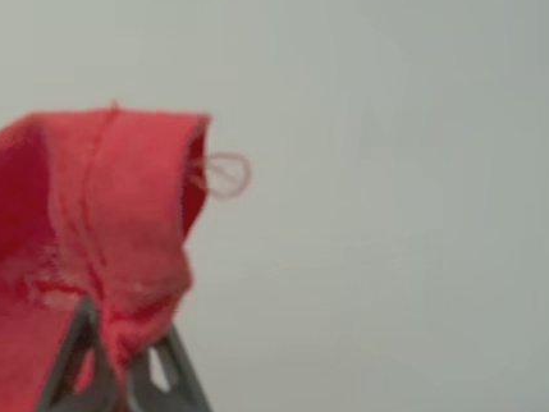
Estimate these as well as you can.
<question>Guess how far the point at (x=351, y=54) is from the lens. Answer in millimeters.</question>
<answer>It's roughly 344 millimeters from the lens.</answer>
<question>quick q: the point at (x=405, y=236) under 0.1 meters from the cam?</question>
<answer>no</answer>
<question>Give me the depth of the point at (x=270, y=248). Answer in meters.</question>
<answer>0.34 meters from the camera.</answer>
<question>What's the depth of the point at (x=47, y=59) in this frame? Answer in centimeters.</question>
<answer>Roughly 35 centimeters.</answer>
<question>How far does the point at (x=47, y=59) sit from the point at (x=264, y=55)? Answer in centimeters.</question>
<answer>The distance is about 12 centimeters.</answer>
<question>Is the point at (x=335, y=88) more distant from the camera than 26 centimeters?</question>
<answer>yes</answer>
